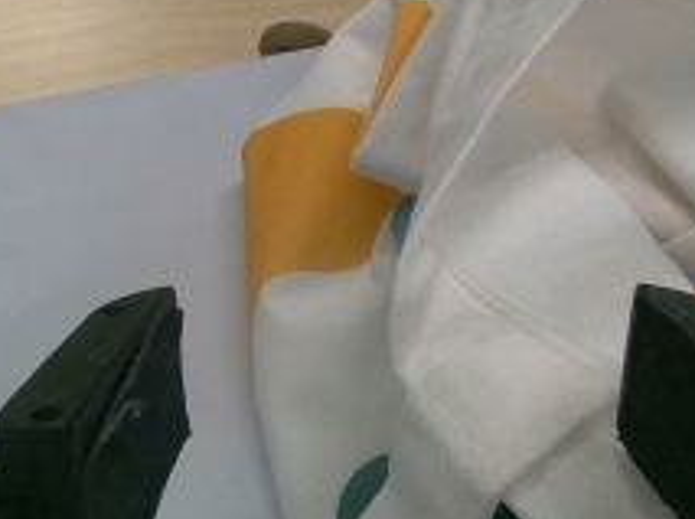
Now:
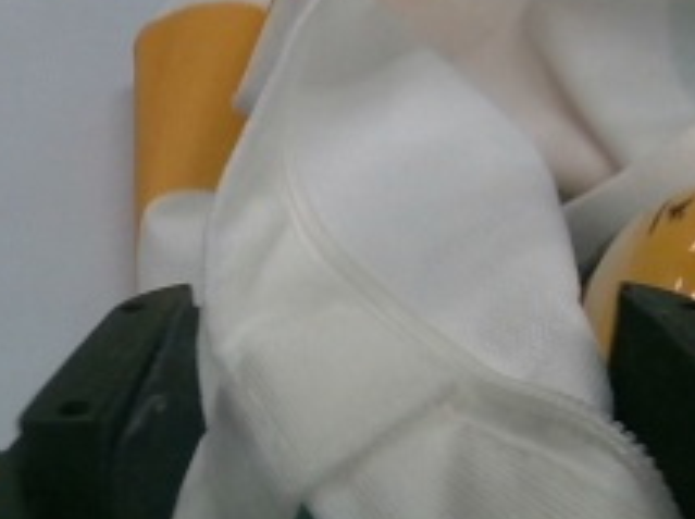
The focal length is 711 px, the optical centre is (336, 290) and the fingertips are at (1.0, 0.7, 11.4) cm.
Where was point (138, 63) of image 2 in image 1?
[247, 164]
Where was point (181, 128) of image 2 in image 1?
[291, 218]
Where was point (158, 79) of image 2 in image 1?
[268, 177]
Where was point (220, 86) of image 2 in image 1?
[324, 179]
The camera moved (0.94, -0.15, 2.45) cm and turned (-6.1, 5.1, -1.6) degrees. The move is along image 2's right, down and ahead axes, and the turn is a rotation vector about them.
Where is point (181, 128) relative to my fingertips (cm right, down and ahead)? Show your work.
In image 1: (291, 218)
Lens distortion: small
With the camera's turn undone = (291, 218) rotated by (6.1, -5.1, 1.6) degrees = (229, 137)
Parallax in x = 229 − 181 = 48 px
Pixels from centre = 229 − 336 = -107 px
Depth = (focal length × move right − pixels from centre × move ahead) / parallax = (711 × 0.94 − (-107) × 2.45) / 48 = (668.34 − (-262.15)) / 48 = 930.49 / 48 = 19.4 cm
Right of the camera = (x − centre x) × depth / focal length = (181 − 336) × 19.4 / 711 = -4.2 cm
Down from the camera = (y − centre y) × depth / focal length = (128 − 290) × 19.4 / 711 = -4.4 cm
Offset = (right, down, depth) − fingertips = (-4.2, -4.4, 19.4) − (1.0, 0.7, 11.4) = (-5.2, -5.1, 8.0) cm
Would closing now pinch that exact spot? no
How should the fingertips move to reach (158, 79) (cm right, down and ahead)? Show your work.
In image 1: (268, 177)
Lens distortion: small
With the camera's turn undone = (268, 177) rotated by (6.1, -5.1, 1.6) degrees = (205, 93)
Parallax in x = 205 − 158 = 47 px
Pixels from centre = 205 − 336 = -131 px
Depth = (focal length × move right − pixels from centre × move ahead) / parallax = (711 × 0.94 − (-131) × 2.45) / 47 = (668.34 − (-320.95)) / 47 = 989.29 / 47 = 21.0 cm
Right of the camera = (x − centre x) × depth / focal length = (158 − 336) × 21.0 / 711 = -5.3 cm
Down from the camera = (y − centre y) × depth / focal length = (79 − 290) × 21.0 / 711 = -6.2 cm
Offset = (right, down, depth) − fingertips = (-5.3, -6.2, 21.0) − (1.0, 0.7, 11.4) = (-6.3, -6.9, 9.6) cm
Would closing now pinch that exact spot? no
